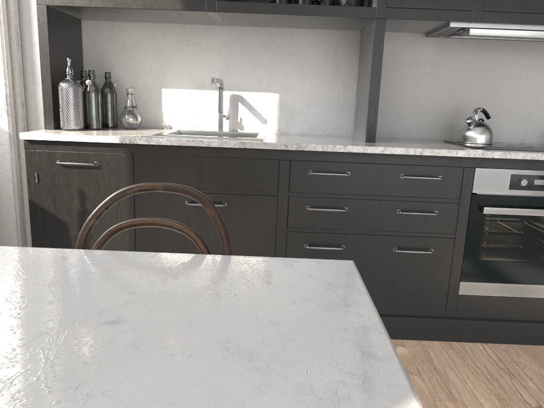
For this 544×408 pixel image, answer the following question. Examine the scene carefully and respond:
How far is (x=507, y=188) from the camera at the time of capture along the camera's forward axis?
2182 mm

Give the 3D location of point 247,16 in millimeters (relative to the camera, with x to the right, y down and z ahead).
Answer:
(-117, -932, 2290)

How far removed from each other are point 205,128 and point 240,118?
8.3 inches

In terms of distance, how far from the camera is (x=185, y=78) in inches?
106

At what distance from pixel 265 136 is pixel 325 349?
1.90m

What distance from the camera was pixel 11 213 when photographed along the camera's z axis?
273 centimetres

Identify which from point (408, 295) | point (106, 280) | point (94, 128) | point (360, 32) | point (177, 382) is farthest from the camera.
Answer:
point (360, 32)

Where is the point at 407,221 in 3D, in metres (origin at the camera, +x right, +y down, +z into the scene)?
(0.64, 0.06, 2.22)

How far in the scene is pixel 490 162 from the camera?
216cm

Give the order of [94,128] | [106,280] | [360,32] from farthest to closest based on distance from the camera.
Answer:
[360,32] → [94,128] → [106,280]

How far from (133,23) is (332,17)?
113cm

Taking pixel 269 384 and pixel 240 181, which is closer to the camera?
pixel 269 384

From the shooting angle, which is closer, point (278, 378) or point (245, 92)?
point (278, 378)

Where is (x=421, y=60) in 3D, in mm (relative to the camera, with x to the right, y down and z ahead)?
(836, -826, 2643)

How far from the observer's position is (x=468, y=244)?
224cm

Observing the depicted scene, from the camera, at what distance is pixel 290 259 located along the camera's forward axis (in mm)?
1070

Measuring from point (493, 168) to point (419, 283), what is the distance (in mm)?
639

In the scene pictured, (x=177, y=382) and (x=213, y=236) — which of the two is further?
(x=213, y=236)

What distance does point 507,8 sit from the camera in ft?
7.21

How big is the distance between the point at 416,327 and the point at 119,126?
1.97 m

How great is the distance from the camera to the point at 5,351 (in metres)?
0.64

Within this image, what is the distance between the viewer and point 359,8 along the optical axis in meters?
2.21

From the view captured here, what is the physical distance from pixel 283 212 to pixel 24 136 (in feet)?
4.01
